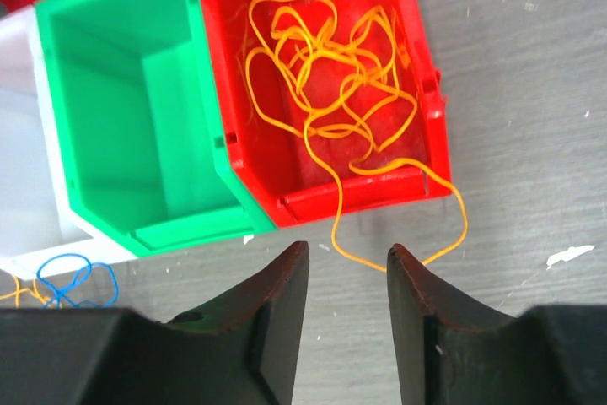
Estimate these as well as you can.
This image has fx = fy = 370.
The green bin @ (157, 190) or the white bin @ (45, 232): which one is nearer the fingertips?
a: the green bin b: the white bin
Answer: a
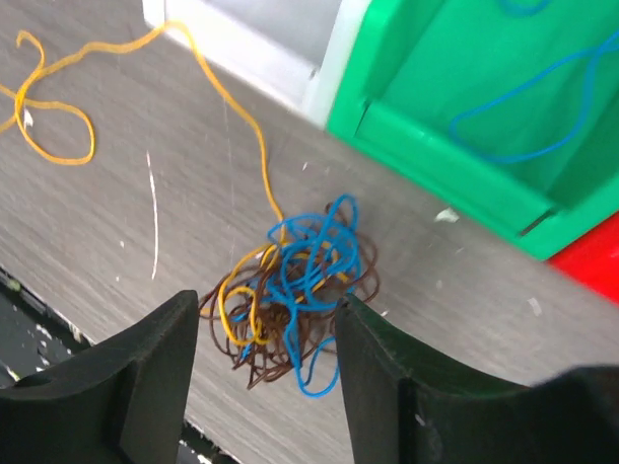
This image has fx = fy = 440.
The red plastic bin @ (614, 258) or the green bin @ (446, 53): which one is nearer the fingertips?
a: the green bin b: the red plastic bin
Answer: b
